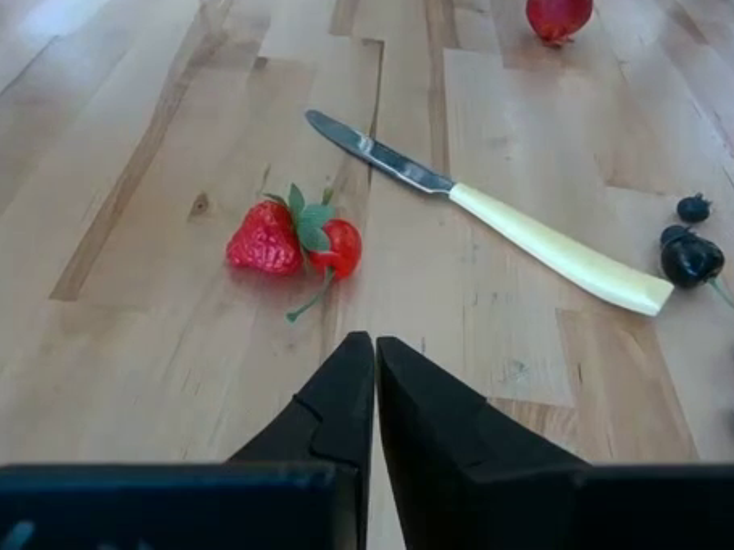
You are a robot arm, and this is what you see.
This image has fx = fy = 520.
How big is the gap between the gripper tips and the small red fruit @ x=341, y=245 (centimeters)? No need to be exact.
About 12 cm.
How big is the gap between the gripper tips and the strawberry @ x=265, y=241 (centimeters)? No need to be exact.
About 12 cm.
